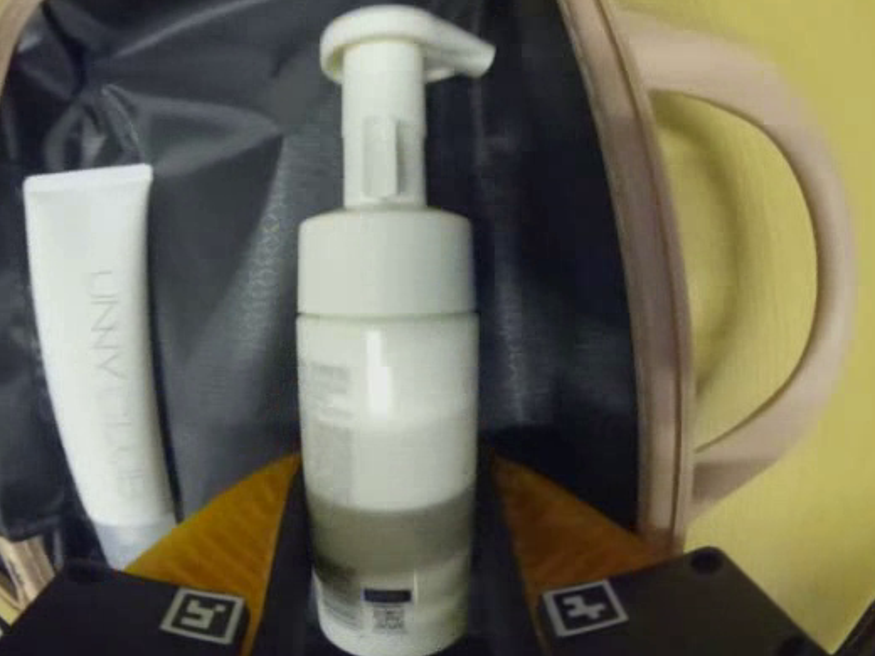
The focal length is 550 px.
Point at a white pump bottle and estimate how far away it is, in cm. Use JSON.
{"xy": [387, 354], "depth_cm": 10.3}
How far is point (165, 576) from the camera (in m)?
0.078
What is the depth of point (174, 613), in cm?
6.5
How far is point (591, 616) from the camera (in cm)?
6.2
